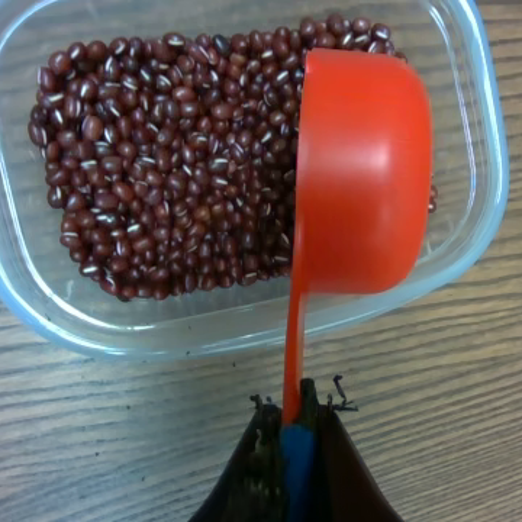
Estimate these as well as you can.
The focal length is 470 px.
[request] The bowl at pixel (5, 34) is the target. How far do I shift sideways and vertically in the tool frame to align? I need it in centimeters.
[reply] The in-plane displacement from the gripper axis to the bowl at pixel (5, 34) amounts to 8.0 cm left and 7.4 cm up.
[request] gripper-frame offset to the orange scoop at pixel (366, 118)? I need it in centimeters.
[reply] It's 1.3 cm right, 5.6 cm up and 4.0 cm forward in the gripper's frame.
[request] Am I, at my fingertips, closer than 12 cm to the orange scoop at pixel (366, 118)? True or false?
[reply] true
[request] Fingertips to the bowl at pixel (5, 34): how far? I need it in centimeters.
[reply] It's 12.7 cm.
